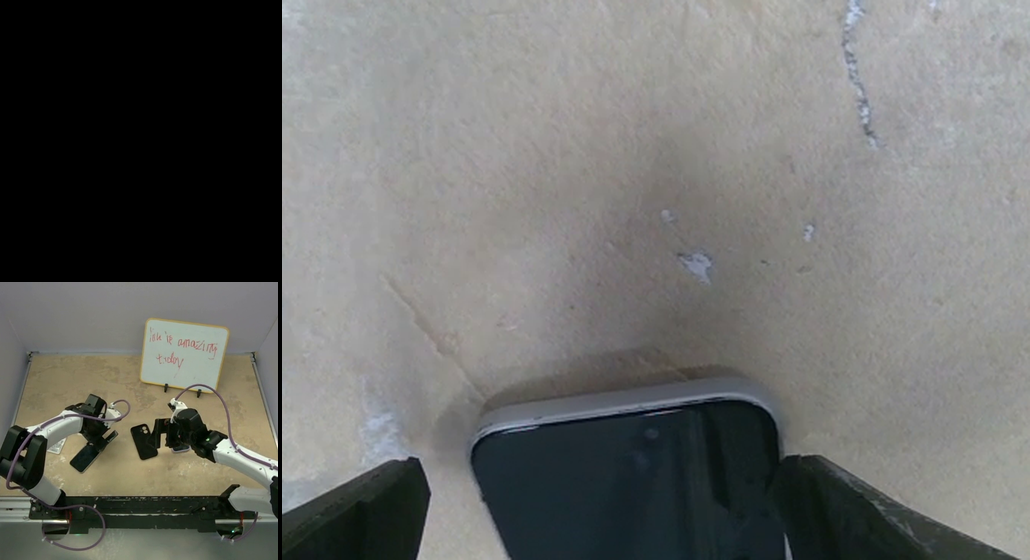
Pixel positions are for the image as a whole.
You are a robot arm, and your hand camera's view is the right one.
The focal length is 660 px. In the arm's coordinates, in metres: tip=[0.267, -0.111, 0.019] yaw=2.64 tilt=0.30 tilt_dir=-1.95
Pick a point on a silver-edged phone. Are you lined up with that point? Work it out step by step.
Silver-edged phone: at (640, 556)
Spot straight below the gripper: (606, 468)
Gap right in the image ≈ 0.009 m
Gap up in the image ≈ -0.028 m
Image right, in the arm's axes = (cos(yaw), sin(yaw)) = (cos(2.64), sin(2.64)) = (-0.877, 0.481)
Image up, in the arm's axes = (-sin(yaw), cos(yaw)) = (-0.481, -0.877)
Move = gap right * image right + gap up * image up = 0.009 * (-0.877, 0.481) + (-0.028) * (-0.481, -0.877) = (0.006, 0.029) m
New position = tip + move = (0.267, -0.111) + (0.006, 0.029) = (0.273, -0.082) m
Length of the move = sqrt(0.006^2 + 0.029^2) = 0.030 m
Lined up (within 0.02 m)? 0.030 >= 0.02, so no
